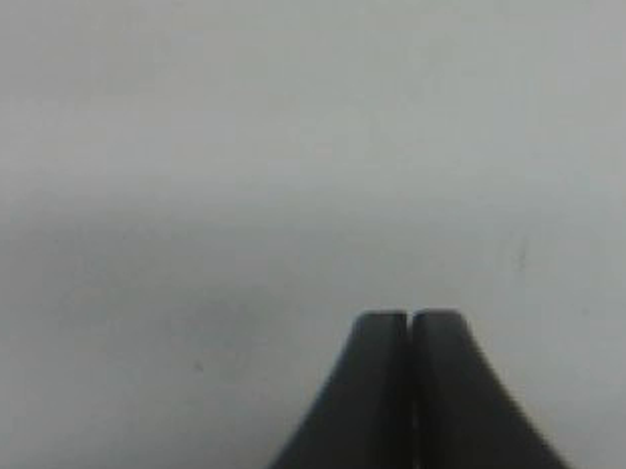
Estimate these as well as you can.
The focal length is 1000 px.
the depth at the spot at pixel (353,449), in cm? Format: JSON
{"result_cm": 8.8}
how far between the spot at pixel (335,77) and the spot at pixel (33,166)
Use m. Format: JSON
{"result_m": 0.070}
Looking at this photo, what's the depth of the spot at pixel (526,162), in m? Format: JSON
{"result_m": 0.259}
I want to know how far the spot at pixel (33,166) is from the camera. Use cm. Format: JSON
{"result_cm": 22.2}
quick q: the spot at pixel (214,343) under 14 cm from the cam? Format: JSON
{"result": false}
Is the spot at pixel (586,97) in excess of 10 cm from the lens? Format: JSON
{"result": true}
